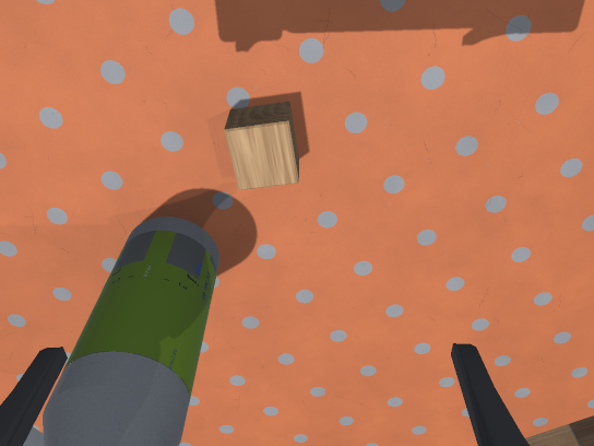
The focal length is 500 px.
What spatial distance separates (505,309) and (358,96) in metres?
0.193

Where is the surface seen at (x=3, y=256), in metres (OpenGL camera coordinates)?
(-0.191, -0.022, -0.328)

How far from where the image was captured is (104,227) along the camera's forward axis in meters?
0.316

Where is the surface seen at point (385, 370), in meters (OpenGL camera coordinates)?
(0.070, -0.115, -0.390)

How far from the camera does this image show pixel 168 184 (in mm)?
298

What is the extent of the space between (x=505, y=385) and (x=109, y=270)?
31.5 centimetres

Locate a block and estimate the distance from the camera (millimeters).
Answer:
(262, 145), 252 millimeters

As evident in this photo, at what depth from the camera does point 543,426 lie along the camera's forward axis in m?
0.431

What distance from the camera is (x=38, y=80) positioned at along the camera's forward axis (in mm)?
263

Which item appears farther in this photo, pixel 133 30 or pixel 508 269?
pixel 508 269

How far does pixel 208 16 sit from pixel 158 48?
30mm

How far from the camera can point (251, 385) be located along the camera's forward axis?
0.400m

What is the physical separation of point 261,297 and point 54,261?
13.9cm

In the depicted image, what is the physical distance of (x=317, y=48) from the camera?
0.831ft

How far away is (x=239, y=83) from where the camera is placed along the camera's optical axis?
0.865 feet

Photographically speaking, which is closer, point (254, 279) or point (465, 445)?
point (254, 279)

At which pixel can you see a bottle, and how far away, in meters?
[133,361], 0.219 meters

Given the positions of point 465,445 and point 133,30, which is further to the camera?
point 465,445

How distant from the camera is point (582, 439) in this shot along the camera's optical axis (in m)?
1.387
